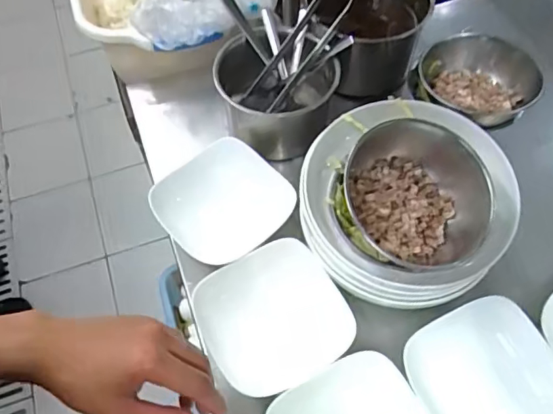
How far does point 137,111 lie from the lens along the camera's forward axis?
840 millimetres

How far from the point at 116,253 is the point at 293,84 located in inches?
45.03

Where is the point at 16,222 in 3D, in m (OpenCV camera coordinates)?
(-0.866, 0.051, 1.736)

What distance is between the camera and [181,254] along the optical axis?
2.003 ft

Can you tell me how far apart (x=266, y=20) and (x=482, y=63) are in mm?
305

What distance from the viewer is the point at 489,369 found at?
0.516 m

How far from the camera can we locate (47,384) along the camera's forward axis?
35.7cm

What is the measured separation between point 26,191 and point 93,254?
1.154ft

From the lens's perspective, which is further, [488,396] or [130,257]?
[130,257]

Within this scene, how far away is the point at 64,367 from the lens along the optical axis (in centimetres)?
35.1

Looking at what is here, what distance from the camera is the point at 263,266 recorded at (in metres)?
0.587

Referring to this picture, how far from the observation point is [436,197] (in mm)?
548

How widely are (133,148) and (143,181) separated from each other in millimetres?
117

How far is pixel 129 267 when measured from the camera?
5.547 feet

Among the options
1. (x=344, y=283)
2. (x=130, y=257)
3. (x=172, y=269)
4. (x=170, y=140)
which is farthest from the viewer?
(x=130, y=257)

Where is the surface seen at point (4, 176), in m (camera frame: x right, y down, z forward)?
(-0.938, -0.106, 1.797)

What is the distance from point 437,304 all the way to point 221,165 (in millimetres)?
310

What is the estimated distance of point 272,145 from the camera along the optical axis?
701 mm

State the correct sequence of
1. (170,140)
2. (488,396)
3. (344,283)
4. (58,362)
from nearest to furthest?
(58,362)
(488,396)
(344,283)
(170,140)

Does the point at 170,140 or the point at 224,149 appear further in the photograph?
the point at 170,140

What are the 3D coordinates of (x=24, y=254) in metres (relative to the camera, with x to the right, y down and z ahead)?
(-0.806, 0.153, 1.668)

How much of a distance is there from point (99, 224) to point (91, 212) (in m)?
0.056

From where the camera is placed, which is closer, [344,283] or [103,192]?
[344,283]
